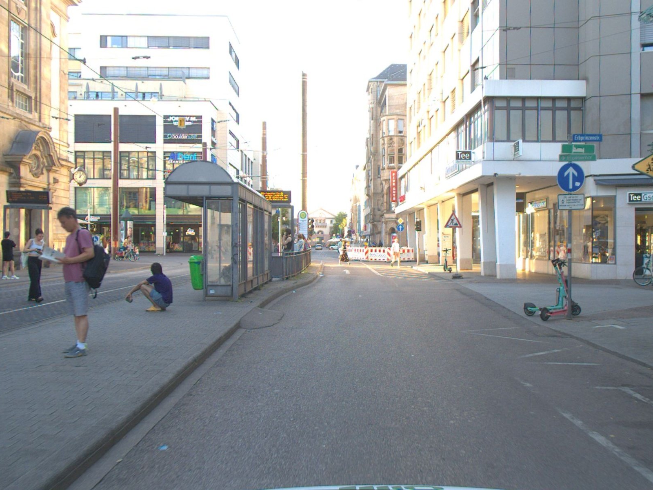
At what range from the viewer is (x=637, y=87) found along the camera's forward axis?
26.2m

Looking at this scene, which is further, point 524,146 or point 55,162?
point 55,162

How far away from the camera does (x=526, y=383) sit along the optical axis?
24.0 ft

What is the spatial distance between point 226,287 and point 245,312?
7.72 ft

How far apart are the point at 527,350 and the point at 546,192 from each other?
24665mm

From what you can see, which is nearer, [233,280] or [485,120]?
[233,280]

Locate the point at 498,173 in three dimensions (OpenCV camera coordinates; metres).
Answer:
(7.14, -2.84, 27.16)

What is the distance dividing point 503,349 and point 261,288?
33.5ft

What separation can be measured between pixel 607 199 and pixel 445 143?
41.6 feet

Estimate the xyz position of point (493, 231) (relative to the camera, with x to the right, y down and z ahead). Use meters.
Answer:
(8.04, -0.64, 31.46)

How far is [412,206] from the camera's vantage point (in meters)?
52.3

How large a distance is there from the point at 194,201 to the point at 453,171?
1918 centimetres

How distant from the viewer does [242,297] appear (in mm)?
15223

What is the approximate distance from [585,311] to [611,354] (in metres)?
5.74

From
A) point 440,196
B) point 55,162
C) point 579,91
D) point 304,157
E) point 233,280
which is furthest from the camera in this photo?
point 304,157

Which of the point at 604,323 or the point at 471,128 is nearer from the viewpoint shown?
the point at 604,323

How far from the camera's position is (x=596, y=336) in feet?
36.3

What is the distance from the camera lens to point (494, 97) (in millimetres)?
27804

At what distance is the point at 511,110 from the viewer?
27.8 m

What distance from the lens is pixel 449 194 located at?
127 feet

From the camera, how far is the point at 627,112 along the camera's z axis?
26393mm

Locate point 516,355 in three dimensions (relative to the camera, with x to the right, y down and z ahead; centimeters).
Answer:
(270, 149, 925)

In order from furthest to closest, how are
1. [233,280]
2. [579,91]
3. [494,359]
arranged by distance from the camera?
[579,91] > [233,280] > [494,359]
